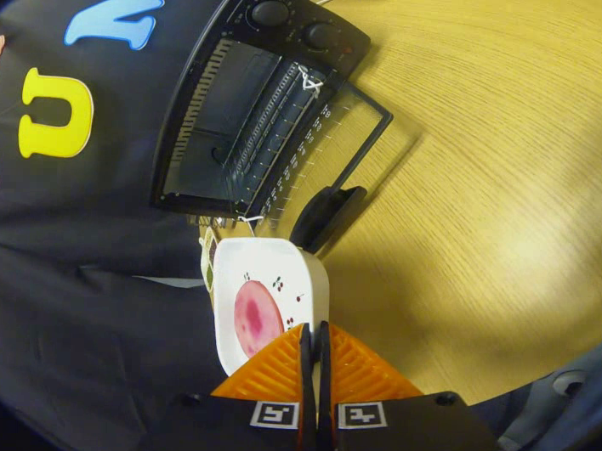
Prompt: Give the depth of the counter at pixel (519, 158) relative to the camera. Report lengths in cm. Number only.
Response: 13.9

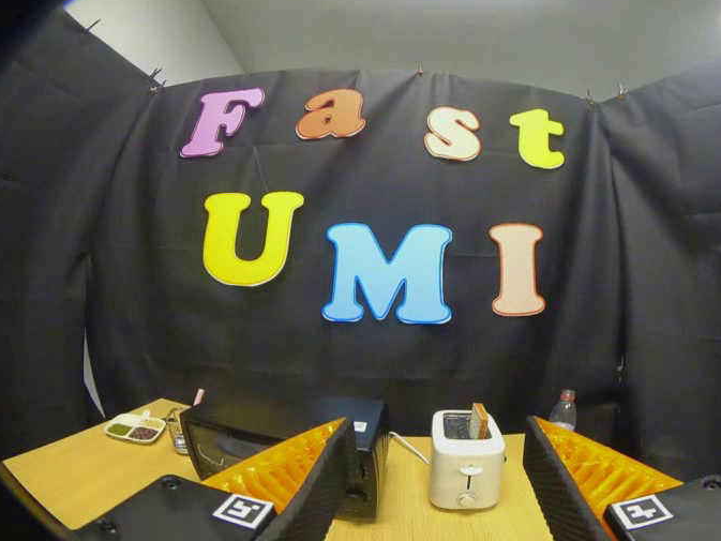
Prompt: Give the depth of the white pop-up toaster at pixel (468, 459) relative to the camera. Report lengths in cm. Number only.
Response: 43.8

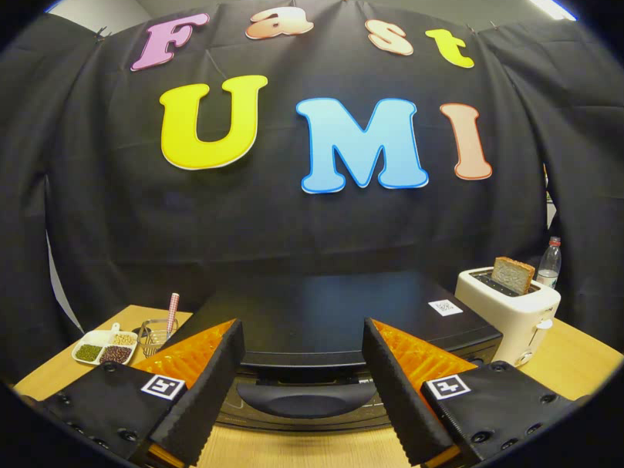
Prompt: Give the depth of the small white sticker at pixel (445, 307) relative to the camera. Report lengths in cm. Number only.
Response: 24.4

